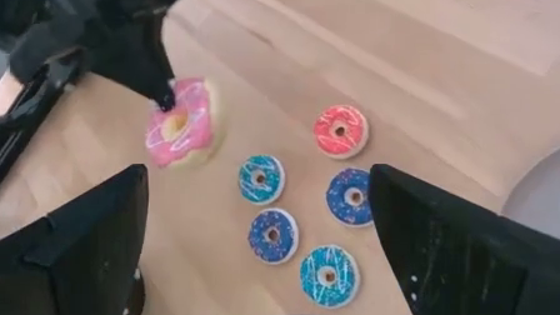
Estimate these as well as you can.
Can you estimate how wide the light blue donut at (x=261, y=174) actually is?
A) 4.6 centimetres
B) 6.9 centimetres
A) 4.6 centimetres
Which sits in front relative to the camera, the pink donut at (x=181, y=136) or the light blue donut at (x=261, y=174)?
A) the light blue donut
B) the pink donut
B) the pink donut
